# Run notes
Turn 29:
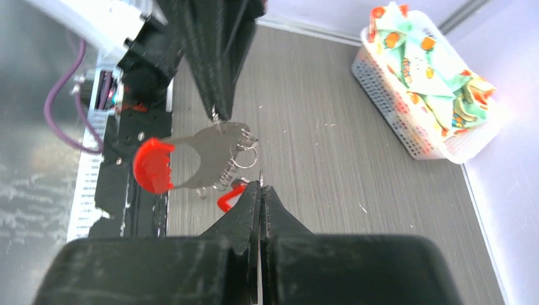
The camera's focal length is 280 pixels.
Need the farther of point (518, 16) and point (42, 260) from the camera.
My answer is point (518, 16).
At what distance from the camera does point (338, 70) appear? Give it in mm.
Roughly 667 mm.
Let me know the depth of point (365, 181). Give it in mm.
Approximately 580 mm.
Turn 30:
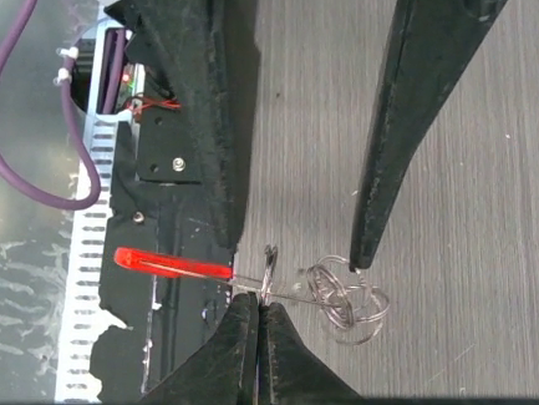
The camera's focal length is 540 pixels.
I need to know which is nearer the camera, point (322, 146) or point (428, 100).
Point (428, 100) sits closer.
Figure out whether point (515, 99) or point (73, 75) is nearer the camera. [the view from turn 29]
Should be point (73, 75).
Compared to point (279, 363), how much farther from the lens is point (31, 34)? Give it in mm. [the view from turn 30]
380 mm more distance.
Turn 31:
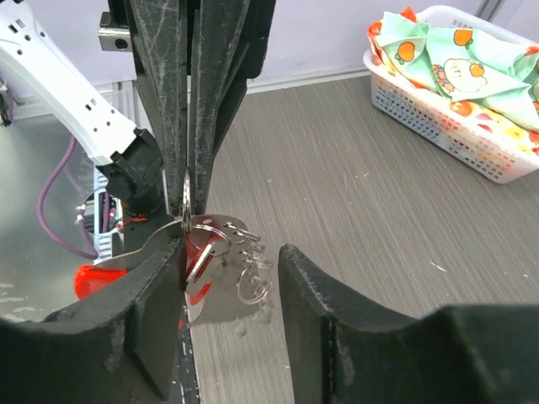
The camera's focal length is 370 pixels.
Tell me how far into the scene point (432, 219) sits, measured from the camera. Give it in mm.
603 mm.
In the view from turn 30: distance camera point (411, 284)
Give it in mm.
Estimated at 409 mm.
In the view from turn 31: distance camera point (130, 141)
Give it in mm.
Depth: 460 mm.
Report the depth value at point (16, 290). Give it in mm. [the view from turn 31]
I'd estimate 496 mm.
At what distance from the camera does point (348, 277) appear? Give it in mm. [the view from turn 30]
It's roughly 412 mm from the lens.
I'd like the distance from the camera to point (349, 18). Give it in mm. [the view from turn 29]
735 mm or so.
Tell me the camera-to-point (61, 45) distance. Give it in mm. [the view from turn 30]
I'd say 469 mm.
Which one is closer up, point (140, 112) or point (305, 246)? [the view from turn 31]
Going with point (305, 246).
